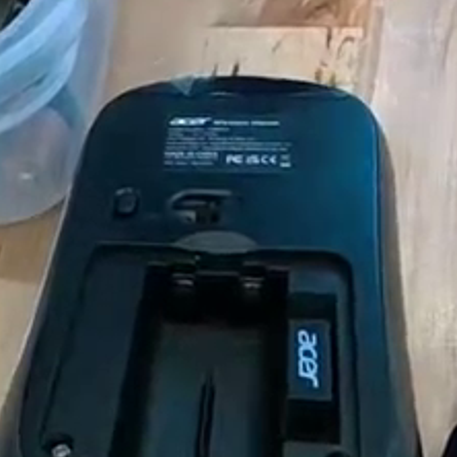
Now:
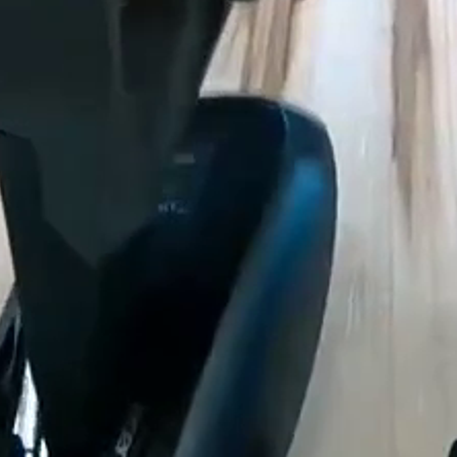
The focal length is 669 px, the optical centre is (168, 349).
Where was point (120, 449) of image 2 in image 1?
moved
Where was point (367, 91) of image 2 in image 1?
out of view
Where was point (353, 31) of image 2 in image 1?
out of view
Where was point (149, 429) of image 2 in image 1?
moved
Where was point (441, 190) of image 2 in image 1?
out of view
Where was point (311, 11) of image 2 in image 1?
out of view
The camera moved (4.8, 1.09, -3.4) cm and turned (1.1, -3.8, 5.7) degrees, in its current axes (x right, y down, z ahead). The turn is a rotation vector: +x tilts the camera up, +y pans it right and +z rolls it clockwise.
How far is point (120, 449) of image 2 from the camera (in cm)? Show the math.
Same point in image 1: it moved, so can't triangulate
Estimated depth ≈ 10.1 cm
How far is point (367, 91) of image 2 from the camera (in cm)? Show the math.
Same point in image 1: out of view, so can't triangulate
Estimated depth ≈ 16.2 cm
